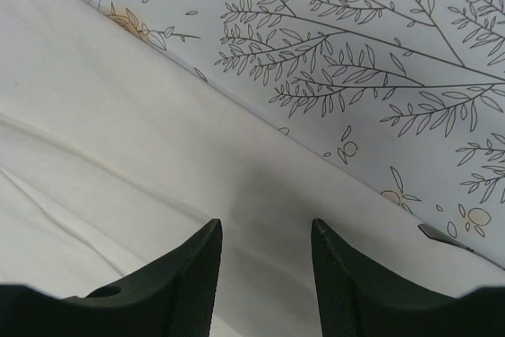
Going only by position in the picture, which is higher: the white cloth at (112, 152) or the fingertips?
the white cloth at (112, 152)
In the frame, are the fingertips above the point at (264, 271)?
yes
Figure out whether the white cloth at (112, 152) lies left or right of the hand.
left
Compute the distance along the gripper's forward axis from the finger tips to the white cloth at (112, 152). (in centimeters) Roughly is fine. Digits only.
5
